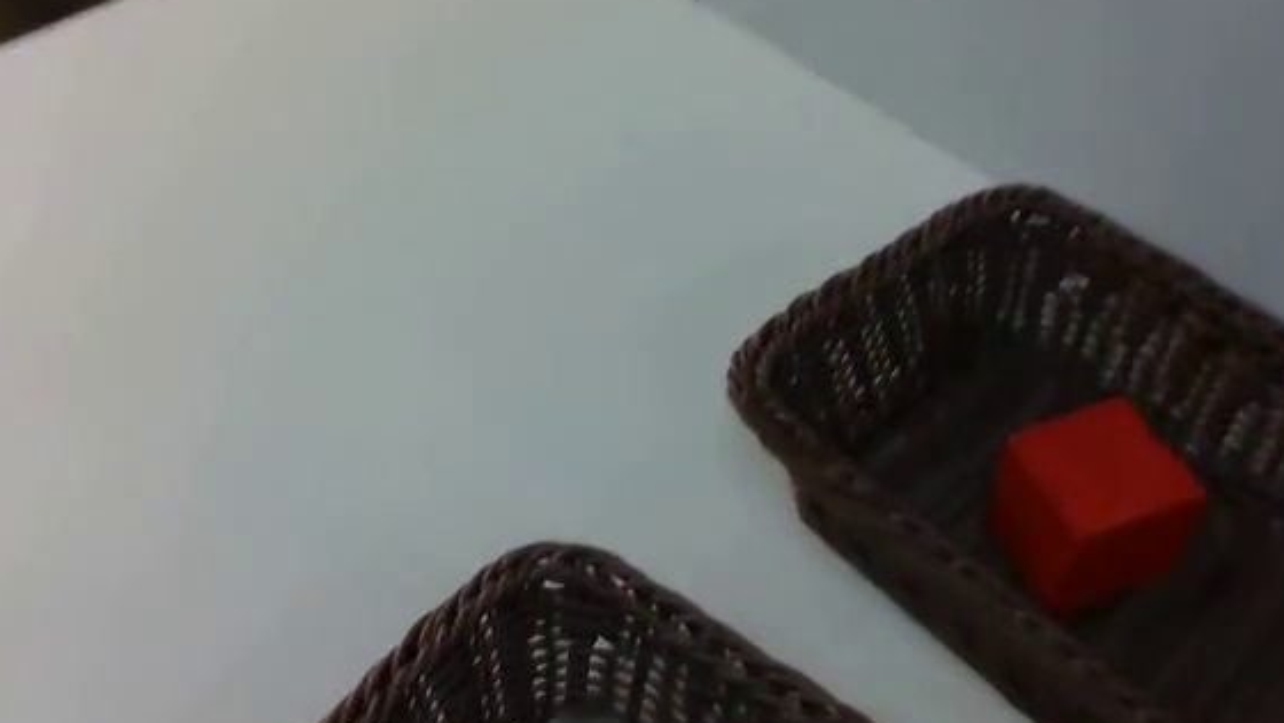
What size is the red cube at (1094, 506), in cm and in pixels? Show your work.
Real span ≈ 7.2 cm
Edges: (1033, 426), (1150, 579)
Span in pixels = √((1150 − 1033)² + (579 − 426)²) = 193 px
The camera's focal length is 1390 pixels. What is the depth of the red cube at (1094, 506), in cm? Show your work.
Distance = focal length × real span ÷ span in pixels = 1390 × 7.2 ÷ 193 = 51.9 cm
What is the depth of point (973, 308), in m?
0.602
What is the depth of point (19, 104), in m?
0.738
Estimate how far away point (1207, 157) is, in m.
0.615
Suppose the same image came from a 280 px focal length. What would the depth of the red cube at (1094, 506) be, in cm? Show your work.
Distance = focal length × real span ÷ span in pixels = 280 × 7.2 ÷ 193 = 10.4 cm
